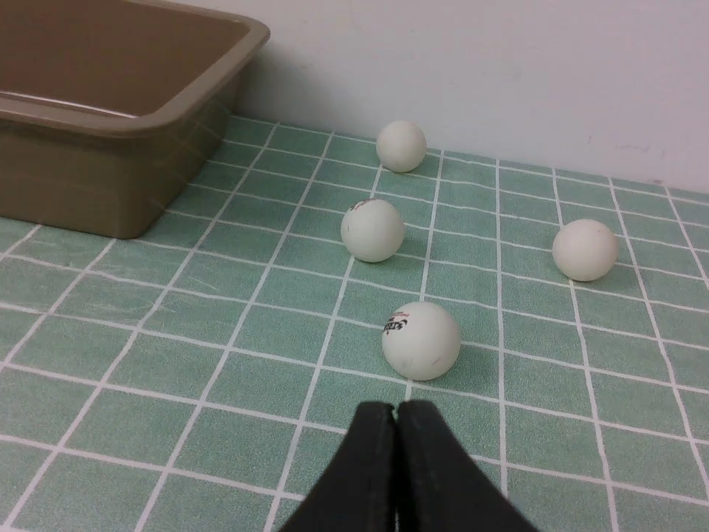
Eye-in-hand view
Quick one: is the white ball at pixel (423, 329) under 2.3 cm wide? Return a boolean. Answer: false
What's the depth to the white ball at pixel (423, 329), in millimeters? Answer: around 331 mm
